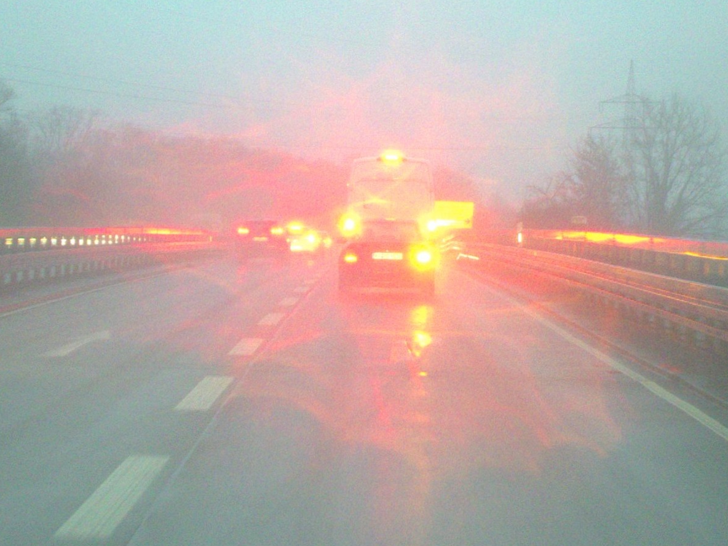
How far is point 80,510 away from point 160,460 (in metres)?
1.88

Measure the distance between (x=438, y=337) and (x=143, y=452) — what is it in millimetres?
23026

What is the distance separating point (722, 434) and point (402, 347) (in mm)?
20872

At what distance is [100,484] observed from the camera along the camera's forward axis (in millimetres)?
11181

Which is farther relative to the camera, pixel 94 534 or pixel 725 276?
pixel 725 276

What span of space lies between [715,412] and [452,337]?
63.8 feet

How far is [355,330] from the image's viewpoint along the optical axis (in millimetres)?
35279

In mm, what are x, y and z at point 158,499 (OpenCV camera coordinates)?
(-1082, 1184, 11110)

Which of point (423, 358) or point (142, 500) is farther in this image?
point (423, 358)

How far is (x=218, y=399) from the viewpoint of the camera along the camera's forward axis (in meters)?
16.7

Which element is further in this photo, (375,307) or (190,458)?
(375,307)

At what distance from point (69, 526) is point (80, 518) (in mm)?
255

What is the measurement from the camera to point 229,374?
1887 cm

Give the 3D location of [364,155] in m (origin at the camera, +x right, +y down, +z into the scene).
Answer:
(0.02, -2.50, 45.15)

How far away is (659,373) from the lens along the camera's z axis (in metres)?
19.5

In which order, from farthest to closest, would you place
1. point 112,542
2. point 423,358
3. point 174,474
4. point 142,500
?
point 423,358, point 174,474, point 142,500, point 112,542

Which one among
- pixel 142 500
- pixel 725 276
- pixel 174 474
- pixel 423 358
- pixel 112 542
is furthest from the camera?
pixel 423 358

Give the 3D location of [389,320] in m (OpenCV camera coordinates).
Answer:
(0.43, 0.78, 35.42)

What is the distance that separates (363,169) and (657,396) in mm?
28134

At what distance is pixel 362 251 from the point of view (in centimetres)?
3532

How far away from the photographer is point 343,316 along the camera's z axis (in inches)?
1394

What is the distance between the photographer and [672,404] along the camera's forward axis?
1718 cm

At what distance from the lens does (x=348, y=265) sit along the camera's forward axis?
35.5m
